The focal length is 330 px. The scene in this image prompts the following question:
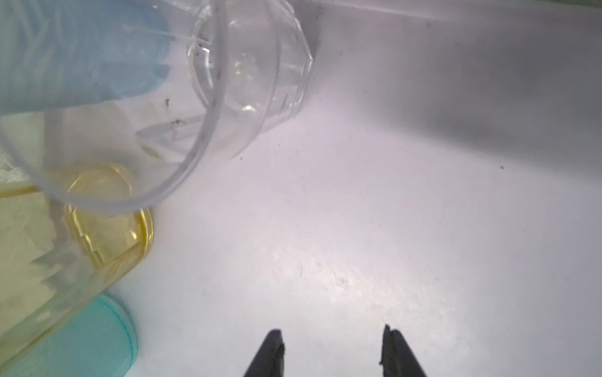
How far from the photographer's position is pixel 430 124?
145 mm

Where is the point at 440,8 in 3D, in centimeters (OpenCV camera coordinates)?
(5.9, -7.1, 13.1)

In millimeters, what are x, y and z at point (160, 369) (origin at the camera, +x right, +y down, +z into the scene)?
(-91, 111, 243)

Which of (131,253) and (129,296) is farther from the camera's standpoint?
(129,296)

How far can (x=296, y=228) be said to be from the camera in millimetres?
181

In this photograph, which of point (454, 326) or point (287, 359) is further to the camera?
point (287, 359)

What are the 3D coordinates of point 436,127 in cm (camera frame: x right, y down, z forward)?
(6.1, -2.6, 14.4)

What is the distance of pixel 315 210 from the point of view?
0.573 feet

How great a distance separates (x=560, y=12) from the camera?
118mm

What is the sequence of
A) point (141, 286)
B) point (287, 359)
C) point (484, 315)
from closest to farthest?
point (484, 315) → point (287, 359) → point (141, 286)

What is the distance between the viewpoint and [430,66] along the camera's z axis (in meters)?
0.138

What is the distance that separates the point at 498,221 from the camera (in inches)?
5.72

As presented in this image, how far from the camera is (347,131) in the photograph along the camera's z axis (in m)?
0.158

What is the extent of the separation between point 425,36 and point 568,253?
0.353 ft

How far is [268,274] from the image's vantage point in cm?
19.4

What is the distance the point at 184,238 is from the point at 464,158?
15.9 cm

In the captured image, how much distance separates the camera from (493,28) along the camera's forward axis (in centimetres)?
12.7

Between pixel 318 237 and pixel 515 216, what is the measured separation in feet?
0.305

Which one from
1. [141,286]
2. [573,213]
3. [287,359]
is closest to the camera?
[573,213]

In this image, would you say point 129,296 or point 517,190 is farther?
point 129,296

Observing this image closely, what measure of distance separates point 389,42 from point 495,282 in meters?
0.114

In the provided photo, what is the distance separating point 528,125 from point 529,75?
1.9 cm

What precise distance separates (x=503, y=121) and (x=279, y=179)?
0.108 m
